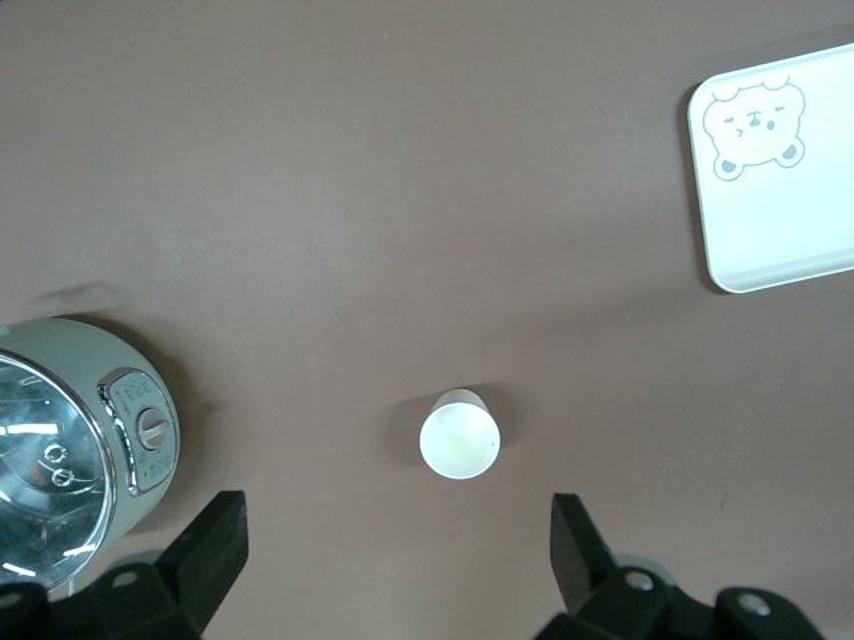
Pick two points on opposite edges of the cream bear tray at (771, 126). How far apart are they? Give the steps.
True span ~ 22.1 cm
Opposite edges: (768, 64), (797, 280)
Span in the image = sqrt((797 - 768)**2 + (280 - 64)**2) = 218 px
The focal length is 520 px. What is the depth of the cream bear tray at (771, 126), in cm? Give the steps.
Distance = focal length * true span / span in the image = 520 * 22.1 / 218 = 52.7 cm
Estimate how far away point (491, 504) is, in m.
0.592
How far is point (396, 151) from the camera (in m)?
0.531
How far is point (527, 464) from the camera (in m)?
0.584
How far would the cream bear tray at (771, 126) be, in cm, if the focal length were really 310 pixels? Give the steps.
Distance = focal length * true span / span in the image = 310 * 22.1 / 218 = 31.4 cm
